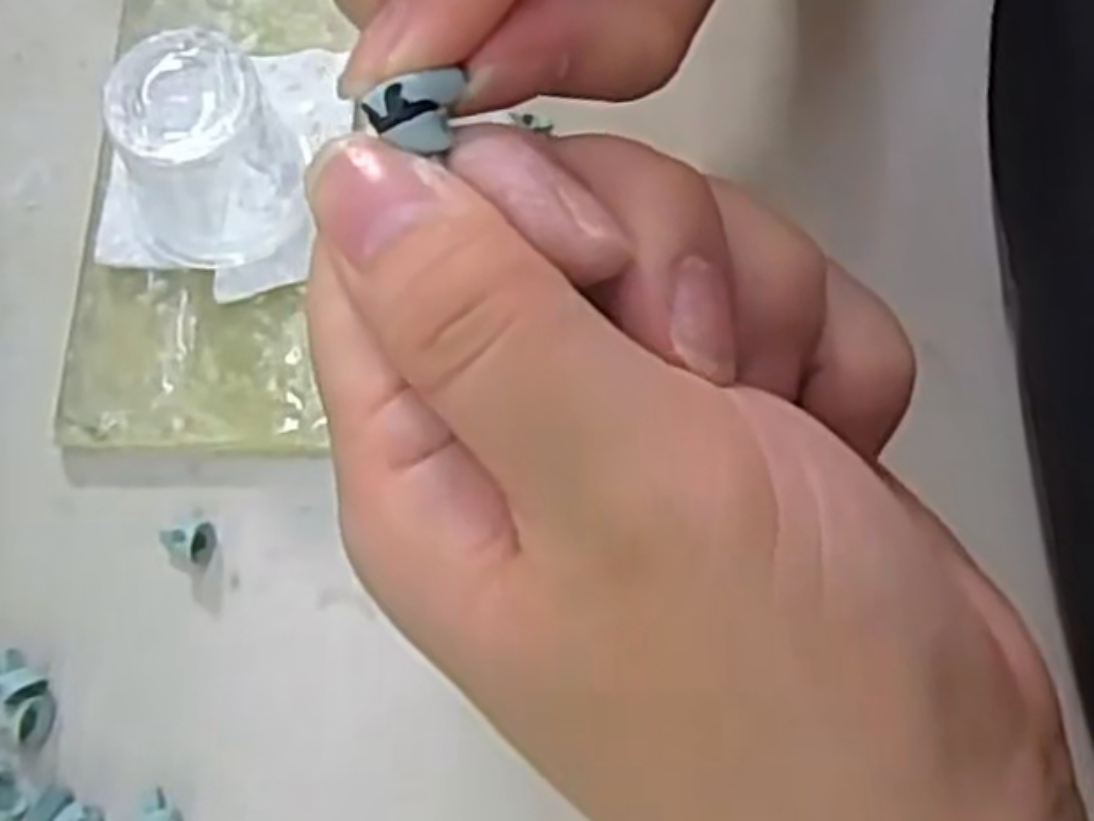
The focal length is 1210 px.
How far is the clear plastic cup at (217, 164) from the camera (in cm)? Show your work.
Endpoints: (203, 29), (203, 268)
Actual size ≈ 4.5 cm
Size in the image = 268 − 29 = 239 px
Distance = focal length × actual size ÷ size in the image = 1210 × 4.5 ÷ 239 = 22.8 cm
